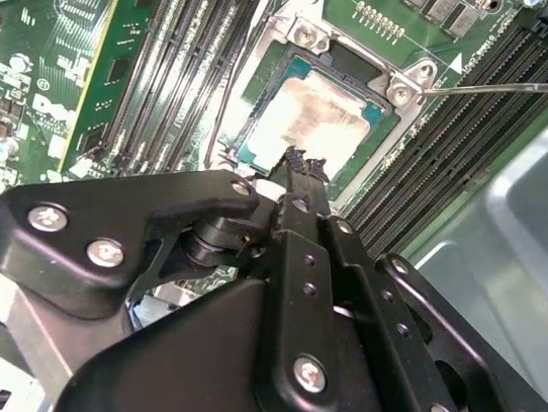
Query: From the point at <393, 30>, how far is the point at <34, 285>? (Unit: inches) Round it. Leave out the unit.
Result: 6
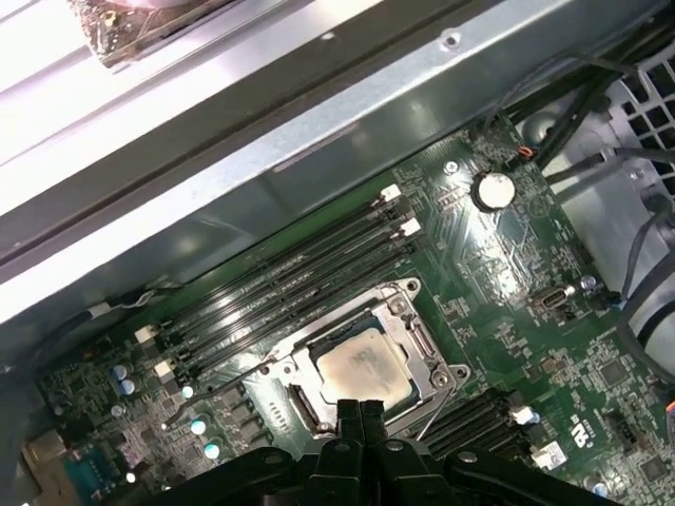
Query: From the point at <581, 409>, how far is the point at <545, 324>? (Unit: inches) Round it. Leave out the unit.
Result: 2
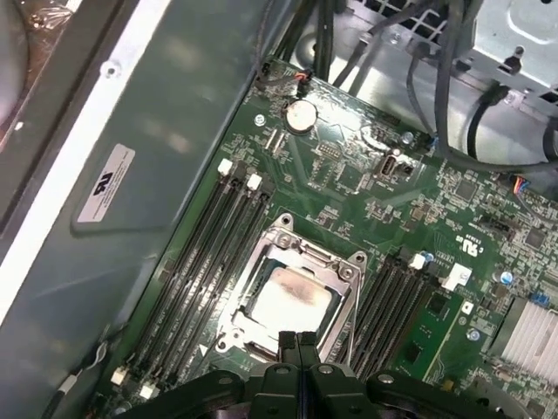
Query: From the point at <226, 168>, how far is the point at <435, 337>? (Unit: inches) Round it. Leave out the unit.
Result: 6
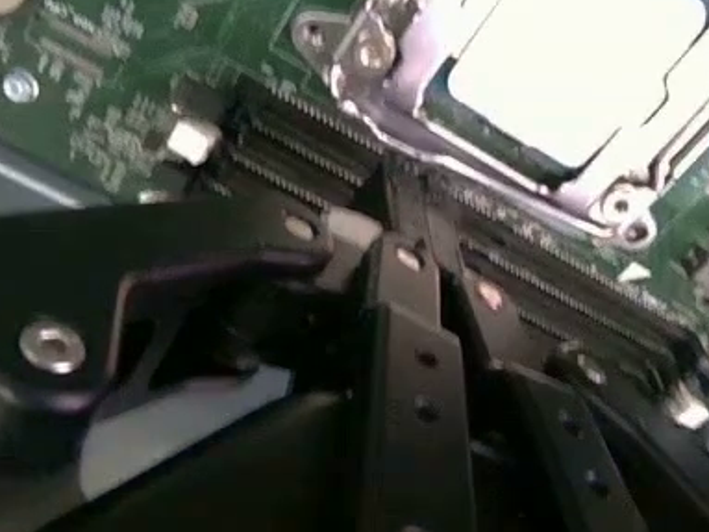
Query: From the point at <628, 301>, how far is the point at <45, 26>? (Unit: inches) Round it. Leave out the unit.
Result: 6
